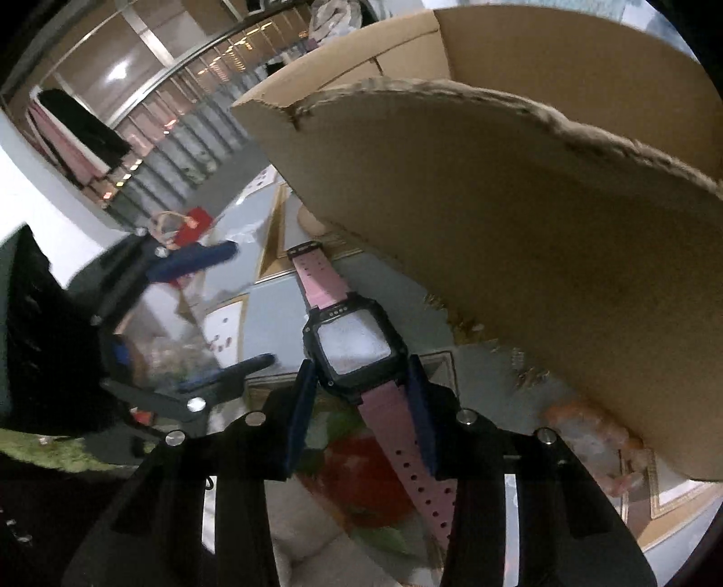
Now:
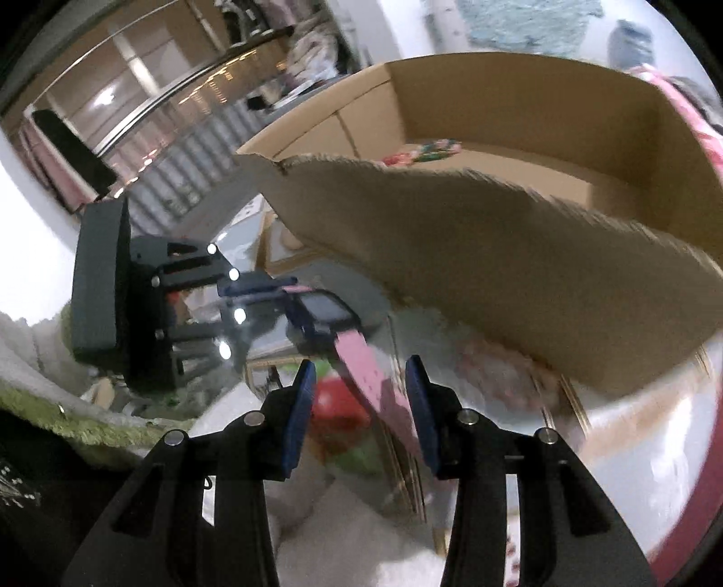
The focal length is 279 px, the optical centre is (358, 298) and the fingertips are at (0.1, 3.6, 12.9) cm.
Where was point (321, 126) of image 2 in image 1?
[354, 74]
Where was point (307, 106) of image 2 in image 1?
[333, 49]
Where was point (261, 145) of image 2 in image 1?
[268, 92]
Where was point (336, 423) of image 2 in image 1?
[362, 496]
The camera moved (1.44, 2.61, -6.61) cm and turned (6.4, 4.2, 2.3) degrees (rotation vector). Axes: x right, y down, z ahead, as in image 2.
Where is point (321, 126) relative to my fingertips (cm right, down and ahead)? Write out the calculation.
Match in image 1: (354, 74)
Lens distortion: too large to triangulate
Depth ≈ 24.0 cm
Right of the camera ≈ -3.7 cm
Down from the camera ≈ -17.3 cm
From the fingertips = (right, down, depth) − fingertips = (-3.7, -17.3, 24.0) − (0.1, 3.6, 12.9) = (-3.8, -20.9, 11.1) cm
Between the fingers? no
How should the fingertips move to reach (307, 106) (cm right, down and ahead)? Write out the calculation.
Match in image 1: (333, 49)
Lens distortion: too large to triangulate
Depth ≈ 22.0 cm
Right of the camera ≈ -4.9 cm
Down from the camera ≈ -18.6 cm
From the fingertips = (right, down, depth) − fingertips = (-4.9, -18.6, 22.0) − (0.1, 3.6, 12.9) = (-5.0, -22.2, 9.1) cm
Between the fingers? no
